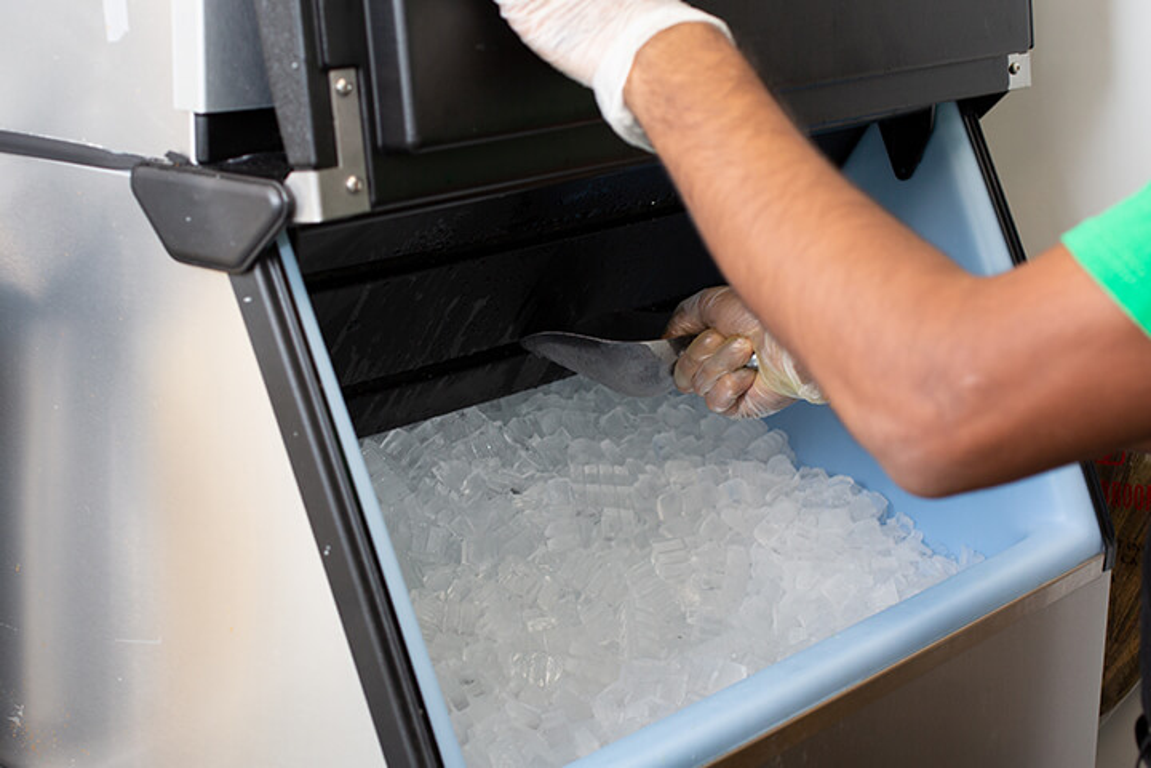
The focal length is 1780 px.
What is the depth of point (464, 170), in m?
1.034
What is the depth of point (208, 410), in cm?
106.1
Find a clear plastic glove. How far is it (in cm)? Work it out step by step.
Location: (732, 357)
Edge pixels: (677, 308), (825, 402)
Apparent span = √((825 − 677)² + (402 − 308)²) = 175 px
Real span ≈ 14.1 cm
Depth = focal length × real span / apparent span = 1780 × 14.1 / 175 = 143.4 cm
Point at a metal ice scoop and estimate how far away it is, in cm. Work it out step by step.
Location: (616, 360)
Edge pixels: (523, 344), (756, 367)
Apparent span = √((756 − 523)² + (367 − 344)²) = 234 px
Real span ≈ 18.9 cm
Depth = focal length × real span / apparent span = 1780 × 18.9 / 234 = 143.8 cm
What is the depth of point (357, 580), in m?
1.016
